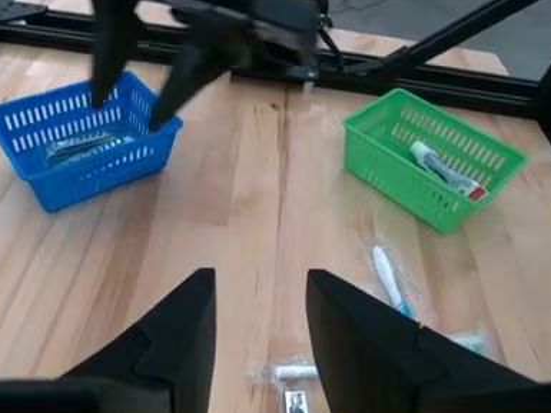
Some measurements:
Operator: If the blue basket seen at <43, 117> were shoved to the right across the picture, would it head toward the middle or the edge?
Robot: The middle.
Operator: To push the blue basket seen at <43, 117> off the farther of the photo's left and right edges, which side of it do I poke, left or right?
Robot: Left.
